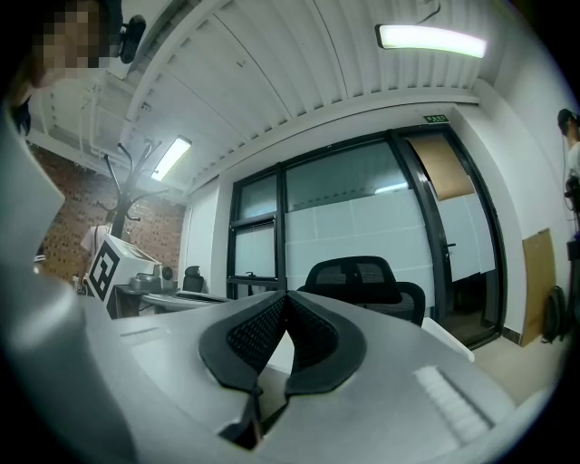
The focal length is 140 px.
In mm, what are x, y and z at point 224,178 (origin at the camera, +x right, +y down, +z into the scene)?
(-1134, -886, 2183)

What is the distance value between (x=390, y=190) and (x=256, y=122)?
185.1 centimetres

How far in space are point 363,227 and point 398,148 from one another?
106.0 cm

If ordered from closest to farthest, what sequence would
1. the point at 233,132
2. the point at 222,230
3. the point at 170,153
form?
the point at 170,153 < the point at 233,132 < the point at 222,230

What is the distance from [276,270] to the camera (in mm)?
1588

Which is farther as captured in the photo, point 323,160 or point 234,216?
point 234,216

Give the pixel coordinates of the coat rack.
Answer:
(120, 212)

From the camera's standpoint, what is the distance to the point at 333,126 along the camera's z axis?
1.388 m

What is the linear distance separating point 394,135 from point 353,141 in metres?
0.534

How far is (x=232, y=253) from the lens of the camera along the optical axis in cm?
203.2

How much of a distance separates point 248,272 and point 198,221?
4.390 feet

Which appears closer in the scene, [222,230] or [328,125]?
[328,125]

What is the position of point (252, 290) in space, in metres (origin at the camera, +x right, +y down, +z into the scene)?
(-0.506, 0.849, 1.752)

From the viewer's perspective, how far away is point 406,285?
0.368 metres

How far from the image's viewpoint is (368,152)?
1.503 metres

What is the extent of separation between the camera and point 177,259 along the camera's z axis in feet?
7.675

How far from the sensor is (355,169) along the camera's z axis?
1534 mm

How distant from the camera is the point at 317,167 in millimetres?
1794
